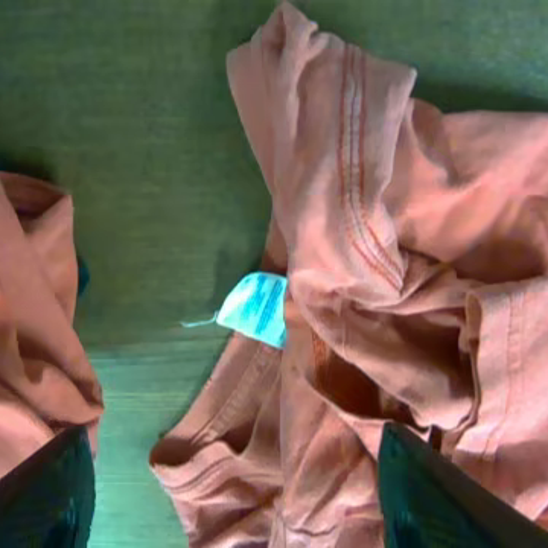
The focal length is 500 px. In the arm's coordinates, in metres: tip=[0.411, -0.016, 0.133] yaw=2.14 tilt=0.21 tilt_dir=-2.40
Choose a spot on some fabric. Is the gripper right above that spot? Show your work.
Fabric: at (497, 242)
Where the gripper would land: (248, 274)
Error right in the image ≈ 0.105 m
Error up in the image ≈ 0.018 m
Image right, in the arm's axes = (cos(yaw), sin(yaw)) = (cos(2.14), sin(2.14)) = (-0.539, 0.842)
Image up, in the arm's axes = (-sin(yaw), cos(yaw)) = (-0.842, -0.539)
Move = error right × image right + error up × image up = 0.105 × (-0.539, 0.842) + 0.018 × (-0.842, -0.539) = (-0.072, 0.079) m
Goal = tip + move = (0.411, -0.016) + (-0.072, 0.079) = (0.339, 0.063) m
Distance to move = √((-0.072)² + 0.079²) = 0.107 m
Lined up (within 0.02 m)? 0.107 ≥ 0.02, so no
